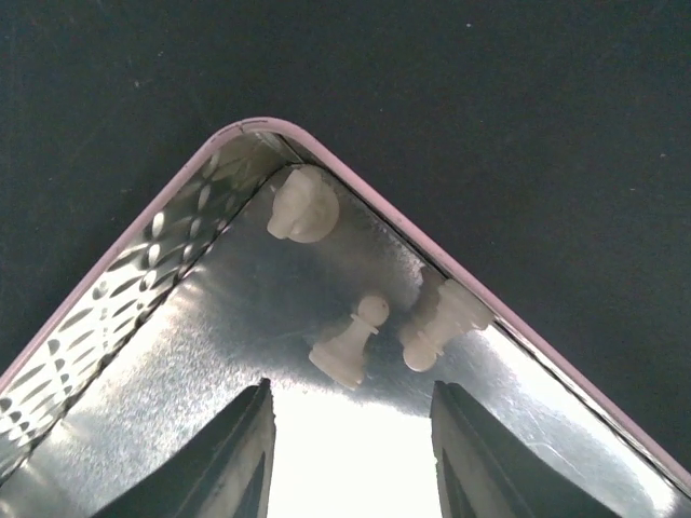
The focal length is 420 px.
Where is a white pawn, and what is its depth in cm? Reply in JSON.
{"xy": [339, 356], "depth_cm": 11.4}
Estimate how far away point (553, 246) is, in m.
0.12
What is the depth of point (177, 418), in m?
0.13
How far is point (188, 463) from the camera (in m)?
0.06
